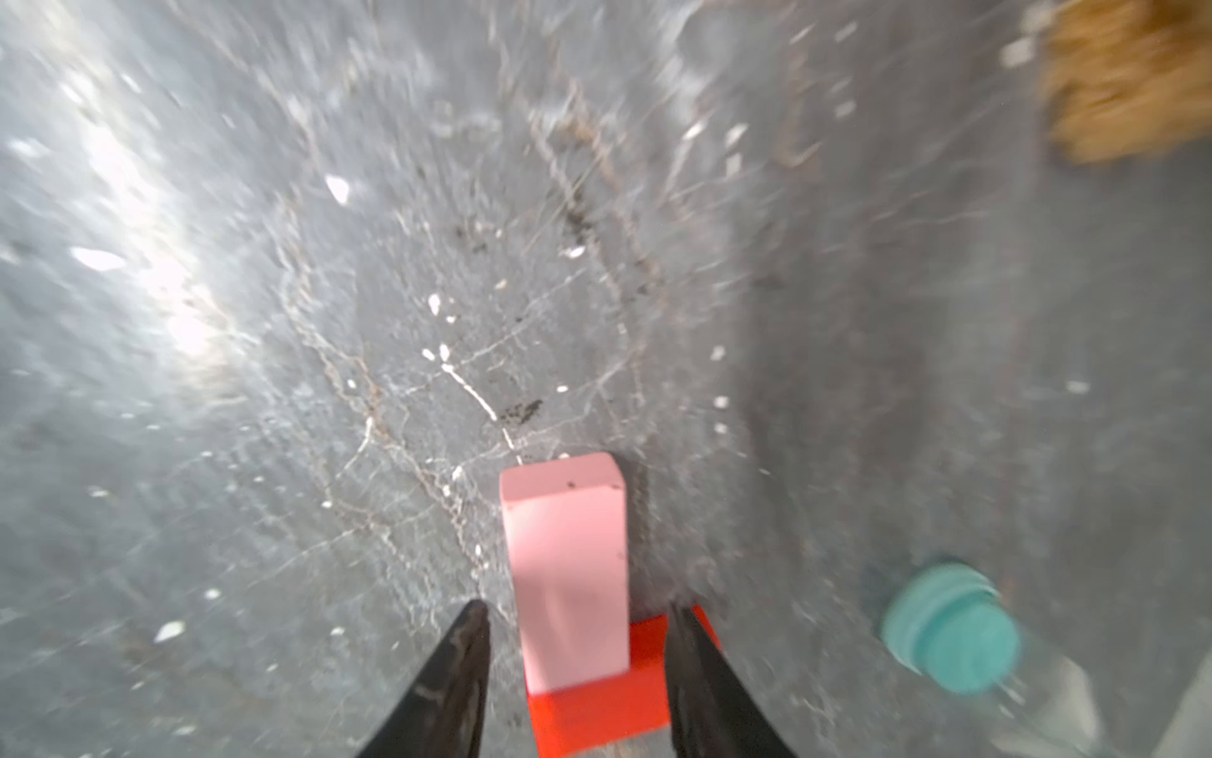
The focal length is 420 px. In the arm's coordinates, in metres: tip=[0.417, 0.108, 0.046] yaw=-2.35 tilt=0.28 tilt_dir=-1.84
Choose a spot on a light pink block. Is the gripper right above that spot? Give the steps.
Light pink block: at (568, 566)
Spot straight below the gripper: (572, 573)
Gap right in the image: about -0.002 m
Gap up in the image: about 0.002 m
Image right, in the arm's axes = (cos(yaw), sin(yaw)) = (cos(-2.35), sin(-2.35)) = (-0.703, -0.711)
Image up, in the arm's axes = (-sin(yaw), cos(yaw)) = (0.711, -0.703)
Move = gap right * image right + gap up * image up = -0.002 * (-0.703, -0.711) + 0.002 * (0.711, -0.703) = (0.003, 0.000) m
New position = tip + move = (0.417, 0.108) + (0.003, 0.000) = (0.420, 0.108) m
Length of the move = sqrt(0.003^2 + 0.000^2) = 0.003 m
Lined up (within 0.02 m)? 0.003 < 0.02, so yes
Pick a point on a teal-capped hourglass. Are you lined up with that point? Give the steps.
Teal-capped hourglass: at (950, 635)
Spot straight below the gripper: (572, 573)
Gap right in the image: about 0.131 m
Gap up in the image: about -0.046 m
Image right, in the arm's axes = (cos(yaw), sin(yaw)) = (cos(-2.35), sin(-2.35)) = (-0.703, -0.711)
Image up, in the arm's axes = (-sin(yaw), cos(yaw)) = (0.711, -0.703)
Move = gap right * image right + gap up * image up = 0.131 * (-0.703, -0.711) + (-0.046) * (0.711, -0.703) = (-0.125, -0.061) m
New position = tip + move = (0.417, 0.108) + (-0.125, -0.061) = (0.292, 0.047) m
Length of the move = sqrt((-0.125)^2 + (-0.061)^2) = 0.139 m
Lined up (within 0.02 m)? 0.139 >= 0.02, so no
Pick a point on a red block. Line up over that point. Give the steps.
Red block: at (604, 702)
Spot straight below the gripper: (572, 573)
Gap right in the image: about 0.009 m
Gap up in the image: about -0.045 m
Image right, in the arm's axes = (cos(yaw), sin(yaw)) = (cos(-2.35), sin(-2.35)) = (-0.703, -0.711)
Image up, in the arm's axes = (-sin(yaw), cos(yaw)) = (0.711, -0.703)
Move = gap right * image right + gap up * image up = 0.009 * (-0.703, -0.711) + (-0.045) * (0.711, -0.703) = (-0.038, 0.025) m
New position = tip + move = (0.417, 0.108) + (-0.038, 0.025) = (0.379, 0.133) m
Length of the move = sqrt((-0.038)^2 + 0.025^2) = 0.045 m
Lined up before the move (within 0.02 m)? 0.045 >= 0.02, so no
